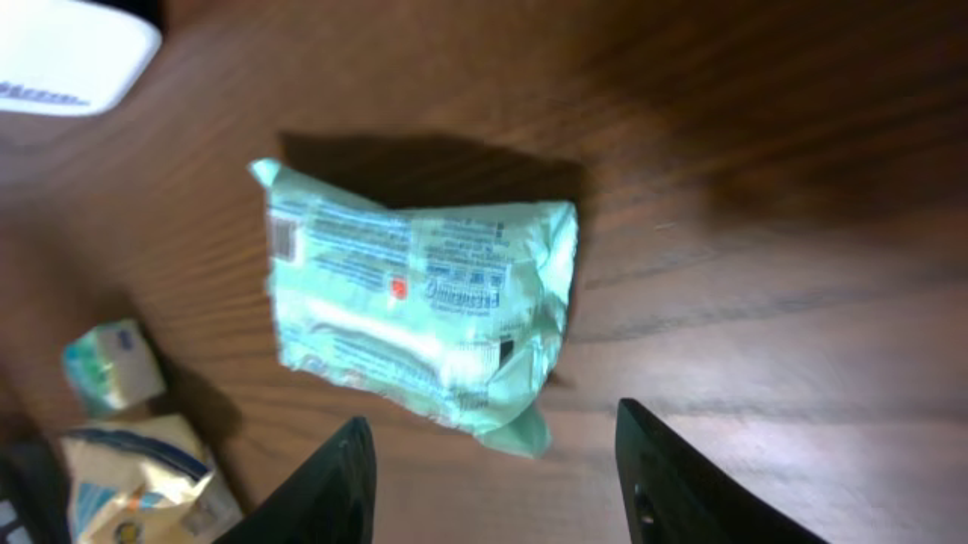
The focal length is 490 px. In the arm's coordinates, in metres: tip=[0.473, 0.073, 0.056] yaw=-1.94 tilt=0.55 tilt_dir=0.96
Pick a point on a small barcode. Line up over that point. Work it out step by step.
Small barcode: at (283, 225)
Going straight down, the gripper lands at: (589, 332)
Offset right in the image: about -0.093 m
Offset up in the image: about 0.029 m
Image right, in the arm's axes = (cos(yaw), sin(yaw)) = (cos(-1.94), sin(-1.94)) = (-0.361, -0.933)
Image up, in the arm's axes = (-sin(yaw), cos(yaw)) = (0.933, -0.361)
Move = offset right * image right + offset up * image up = -0.093 * (-0.361, -0.933) + 0.029 * (0.933, -0.361) = (0.061, 0.076) m
Target = tip + move = (0.473, 0.073) + (0.061, 0.076) = (0.534, 0.149) m
Length of the move = sqrt(0.061^2 + 0.076^2) = 0.097 m
Already lined up (within 0.02 m)? 0.097 >= 0.02, so no
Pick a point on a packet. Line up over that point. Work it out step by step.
Packet: at (418, 293)
Going straight down, the gripper lands at: (589, 332)
Offset right in the image: about -0.038 m
Offset up in the image: about 0.015 m
Image right, in the arm's axes = (cos(yaw), sin(yaw)) = (cos(-1.94), sin(-1.94)) = (-0.361, -0.933)
Image up, in the arm's axes = (-sin(yaw), cos(yaw)) = (0.933, -0.361)
Move = offset right * image right + offset up * image up = -0.038 * (-0.361, -0.933) + 0.015 * (0.933, -0.361) = (0.028, 0.030) m
Target = tip + move = (0.473, 0.073) + (0.028, 0.030) = (0.501, 0.103) m
Length of the move = sqrt(0.028^2 + 0.030^2) = 0.041 m
Already lined up (within 0.02 m)? 0.041 >= 0.02, so no
